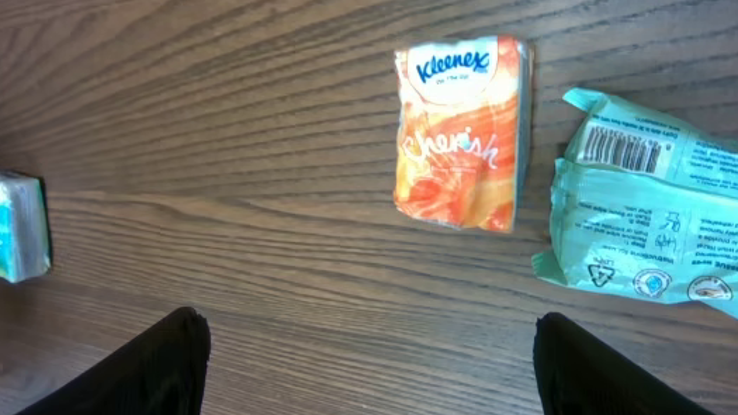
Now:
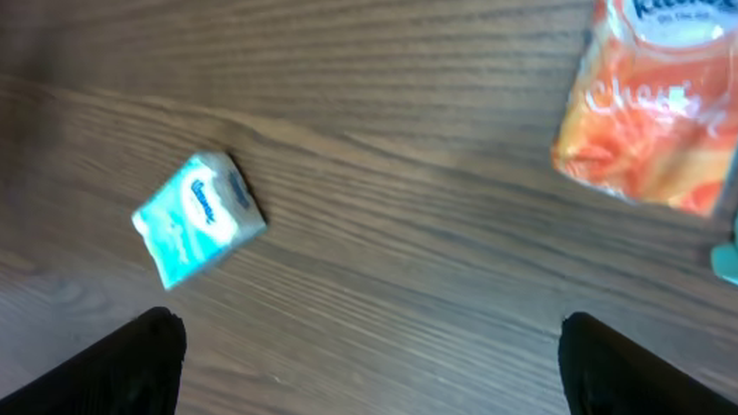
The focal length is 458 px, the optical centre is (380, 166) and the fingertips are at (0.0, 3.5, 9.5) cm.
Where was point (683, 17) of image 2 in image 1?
[452, 79]
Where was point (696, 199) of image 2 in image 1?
[499, 219]
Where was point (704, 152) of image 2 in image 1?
[493, 181]
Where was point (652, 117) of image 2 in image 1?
[453, 158]
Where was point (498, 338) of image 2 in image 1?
[399, 359]
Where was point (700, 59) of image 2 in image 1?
[470, 110]
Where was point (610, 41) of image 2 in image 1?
[407, 104]
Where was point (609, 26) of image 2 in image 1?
[404, 92]
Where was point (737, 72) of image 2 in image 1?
[497, 116]
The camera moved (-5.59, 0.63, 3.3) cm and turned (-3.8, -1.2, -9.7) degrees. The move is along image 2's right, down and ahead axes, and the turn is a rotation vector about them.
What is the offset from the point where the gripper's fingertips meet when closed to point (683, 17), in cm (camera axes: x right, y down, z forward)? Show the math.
Same point in image 1: (452, 79)
Lens distortion: small
With the camera's turn undone = (452, 79) rotated by (3.8, 1.2, 9.7) degrees = (479, 61)
Parallax in x = 479 − 683 = -204 px
Pixels from centre = 479 − 380 = 99 px
Depth = (focal length × move right − pixels from centre × move ahead) / parallax = (458 × (-5.59) − 99 × 3.3) / (-204) = (-2560.22 − 326.7) / (-204) = -2886.92 / (-204) = 14.2 cm
Right of the camera = (x − centre x) × depth / focal length = (683 − 380) × 14.2 / 458 = 9.4 cm
Down from the camera = (y − centre y) × depth / focal length = (17 − 166) × 14.2 / 458 = -4.6 cm
From the fingertips = (right, down, depth) − fingertips = (9.4, -4.6, 14.2) − (0.0, 3.5, 9.5) = (9.4, -8.1, 4.7) cm
If I closed now, would that point be between the fingertips? no
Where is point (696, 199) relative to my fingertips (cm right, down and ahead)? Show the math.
Same point in image 1: (499, 219)
Lens distortion: small
With the camera's turn undone = (499, 219) rotated by (3.8, 1.2, 9.7) degrees = (500, 209)
Parallax in x = 500 − 696 = -196 px
Pixels from centre = 500 − 380 = 120 px
Depth = (focal length × move right − pixels from centre × move ahead) / parallax = (458 × (-5.59) − 120 × 3.3) / (-196) = (-2560.22 − 396) / (-196) = -2956.22 / (-196) = 15.1 cm
Right of the camera = (x − centre x) × depth / focal length = (696 − 380) × 15.1 / 458 = 10.4 cm
Down from the camera = (y − centre y) × depth / focal length = (199 − 166) × 15.1 / 458 = 1.1 cm
From the fingertips = (right, down, depth) − fingertips = (10.4, 1.1, 15.1) − (0.0, 3.5, 9.5) = (10.4, -2.4, 5.6) cm
If I closed now, would that point be between the fingertips? no
